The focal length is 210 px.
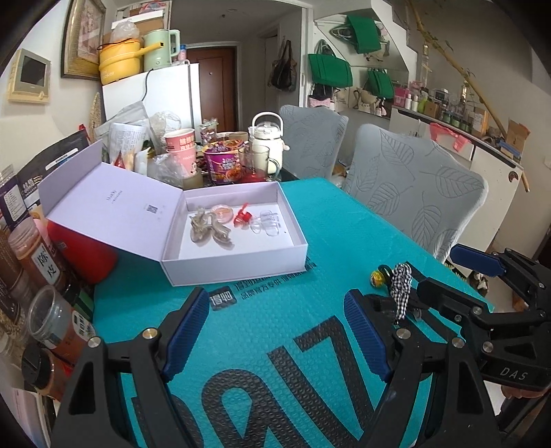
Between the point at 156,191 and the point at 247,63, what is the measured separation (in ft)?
11.21

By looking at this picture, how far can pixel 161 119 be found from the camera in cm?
59.4

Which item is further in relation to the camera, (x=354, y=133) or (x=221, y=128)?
(x=221, y=128)

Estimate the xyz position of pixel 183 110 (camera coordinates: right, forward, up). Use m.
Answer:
(-0.437, 0.827, 0.592)

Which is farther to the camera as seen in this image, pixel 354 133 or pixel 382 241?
pixel 354 133

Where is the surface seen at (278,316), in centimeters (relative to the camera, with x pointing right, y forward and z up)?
(0.5, 26.4, -11.0)

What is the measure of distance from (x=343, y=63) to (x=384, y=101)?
2.868ft

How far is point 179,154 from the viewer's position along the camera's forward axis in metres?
0.47

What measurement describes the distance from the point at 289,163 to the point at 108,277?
824 mm

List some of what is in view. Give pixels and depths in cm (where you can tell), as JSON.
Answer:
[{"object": "open lavender box", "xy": [238, 257], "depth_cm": 28.3}, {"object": "black-and-white checkered hair clip", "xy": [401, 286], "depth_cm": 25.3}, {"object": "white kettle", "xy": [267, 145]}, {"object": "red container", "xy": [81, 255]}, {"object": "noodle bowl", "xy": [224, 165], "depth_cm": 54.5}, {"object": "red clip", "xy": [243, 215], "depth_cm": 41.2}]

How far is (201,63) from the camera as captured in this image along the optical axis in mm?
2540

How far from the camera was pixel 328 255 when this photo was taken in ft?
1.16

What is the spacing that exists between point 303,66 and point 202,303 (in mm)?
2053

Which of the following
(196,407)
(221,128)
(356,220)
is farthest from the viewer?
(221,128)

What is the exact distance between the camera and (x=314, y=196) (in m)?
0.50

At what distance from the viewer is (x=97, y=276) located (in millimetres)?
276

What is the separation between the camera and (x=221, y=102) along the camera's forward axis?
10.328 feet

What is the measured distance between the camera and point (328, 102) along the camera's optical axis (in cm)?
160.8
